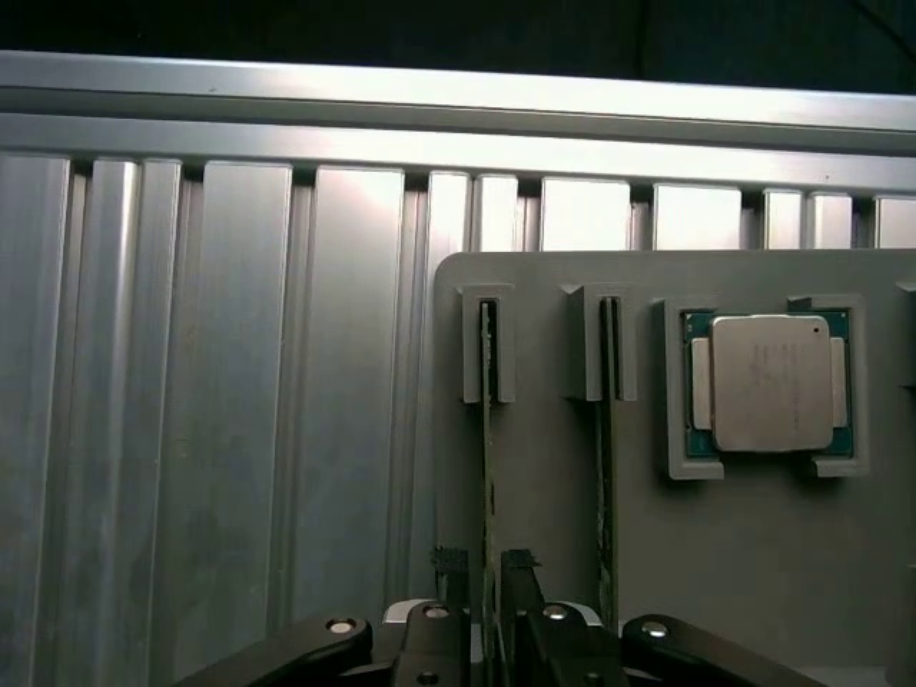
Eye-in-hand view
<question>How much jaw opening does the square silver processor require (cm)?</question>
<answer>Around 3.8 cm, I'd say.</answer>
